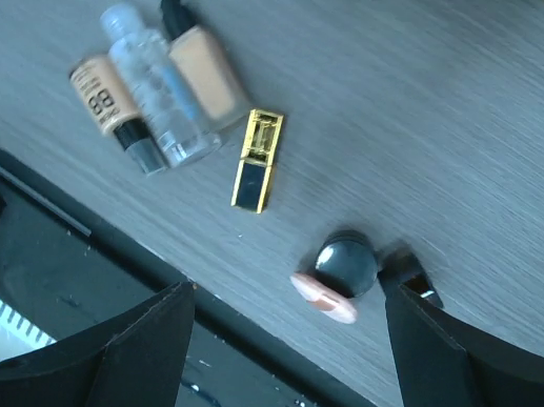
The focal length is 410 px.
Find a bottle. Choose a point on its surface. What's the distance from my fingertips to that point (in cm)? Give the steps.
Where the fingertips would meet: pixel (287, 289), depth ≈ 14.9 cm
Bottle: pixel (163, 97), depth ≈ 28.6 cm
Ahead = object depth - fingertip depth = 28.6 - 14.9 = 13.7 cm
Right of the fingertips ≈ -8.9 cm
Down from the fingertips ≈ -11.7 cm
Distance = √(ahead² + right² + down²) = √(13.7² + (-8.9)² + (-11.7)²) = 20.1 cm
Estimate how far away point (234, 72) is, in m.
0.31
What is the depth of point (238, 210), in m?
0.33
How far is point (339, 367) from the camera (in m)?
0.35
